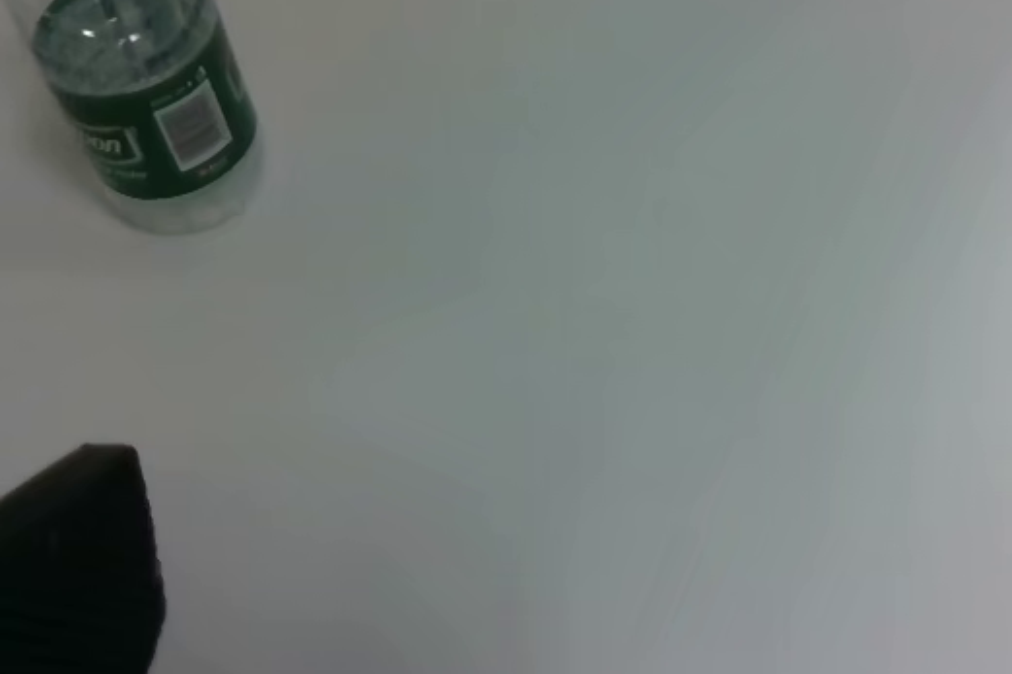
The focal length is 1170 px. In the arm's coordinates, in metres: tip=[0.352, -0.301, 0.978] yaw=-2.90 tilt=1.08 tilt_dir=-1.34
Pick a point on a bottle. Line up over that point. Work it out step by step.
Bottle: pixel (142, 72)
Spot straight below the gripper: below the picture
Error right in the picture ≈ -0.148 m
Error up in the picture ≈ 0.226 m
Picture right, in the arm's axes = (cos(yaw), sin(yaw)) = (cos(-2.90), sin(-2.90)) = (-0.971, -0.239)
Picture up, in the arm's axes = (-sin(yaw), cos(yaw)) = (0.239, -0.971)
Move = error right * picture right + error up * picture up = -0.148 * (-0.971, -0.239) + 0.226 * (0.239, -0.971) = (0.198, -0.184) m
Goal = tip + move = (0.352, -0.301) + (0.198, -0.184) = (0.550, -0.485) m
Length of the move = sqrt(0.198^2 + (-0.184)^2) = 0.270 m
Lined up to begin with (within 0.02 m)? 0.270 >= 0.02, so no
